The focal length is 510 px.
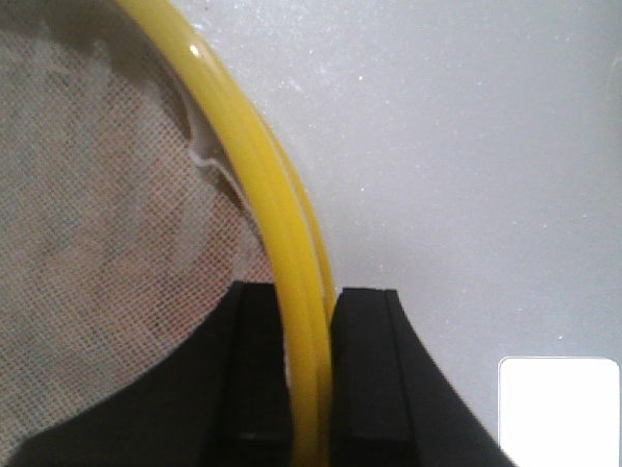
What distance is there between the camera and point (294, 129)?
0.160 meters

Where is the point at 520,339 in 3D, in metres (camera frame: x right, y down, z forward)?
(0.064, 0.032, 0.159)

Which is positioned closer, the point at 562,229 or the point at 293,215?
the point at 293,215

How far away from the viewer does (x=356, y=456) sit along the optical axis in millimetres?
73

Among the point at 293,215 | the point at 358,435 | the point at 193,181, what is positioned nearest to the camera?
the point at 358,435

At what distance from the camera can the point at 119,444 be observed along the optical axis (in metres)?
0.064

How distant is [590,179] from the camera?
0.158m

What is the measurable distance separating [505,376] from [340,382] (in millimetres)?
93

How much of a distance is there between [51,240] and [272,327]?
0.269 ft

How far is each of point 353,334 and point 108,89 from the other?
9.8cm

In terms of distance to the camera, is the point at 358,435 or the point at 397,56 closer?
the point at 358,435

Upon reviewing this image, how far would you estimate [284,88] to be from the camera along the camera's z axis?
0.160 m

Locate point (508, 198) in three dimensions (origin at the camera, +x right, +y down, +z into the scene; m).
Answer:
(0.062, -0.011, 0.159)

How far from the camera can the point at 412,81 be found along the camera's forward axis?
0.523 feet

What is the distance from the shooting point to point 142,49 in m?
0.139

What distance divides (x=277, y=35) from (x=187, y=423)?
0.416ft

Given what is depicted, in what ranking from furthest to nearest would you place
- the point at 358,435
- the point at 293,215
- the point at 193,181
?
the point at 193,181 → the point at 293,215 → the point at 358,435

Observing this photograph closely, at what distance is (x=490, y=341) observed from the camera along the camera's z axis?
159mm

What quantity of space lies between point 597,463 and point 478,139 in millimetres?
105

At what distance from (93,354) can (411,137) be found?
0.112m

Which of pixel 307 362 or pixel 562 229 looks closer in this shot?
pixel 307 362

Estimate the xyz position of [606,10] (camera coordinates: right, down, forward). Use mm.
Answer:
(92, -69, 157)

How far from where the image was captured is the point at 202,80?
95mm
